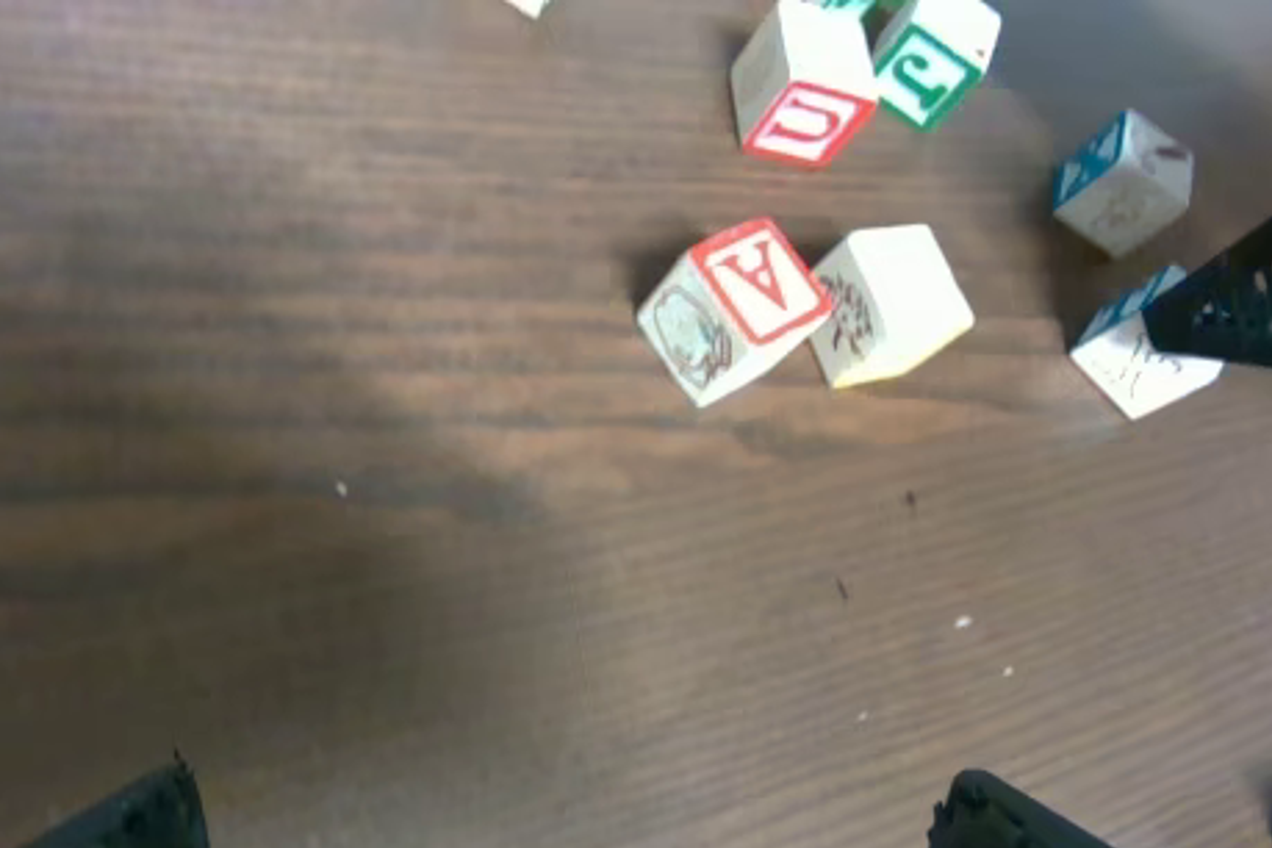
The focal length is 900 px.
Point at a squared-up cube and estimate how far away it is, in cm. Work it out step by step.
Position in the image: (735, 308)
Endpoints: (663, 358), (799, 258)
Size in the image = √((799 - 663)² + (358 - 258)²) = 169 px
Physical size ≈ 4.1 cm
Depth = focal length · physical size / size in the image = 900 · 4.1 / 169 = 21.8 cm
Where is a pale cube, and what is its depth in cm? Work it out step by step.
Position in the image: (1140, 375)
Endpoints: (1117, 299), (1181, 397)
Size in the image = √((1181 - 1117)² + (397 - 299)²) = 117 px
Physical size ≈ 3.9 cm
Depth = focal length · physical size / size in the image = 900 · 3.9 / 117 = 30.0 cm
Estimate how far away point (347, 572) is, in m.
0.187
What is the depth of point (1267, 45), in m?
0.433
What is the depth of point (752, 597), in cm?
22.0
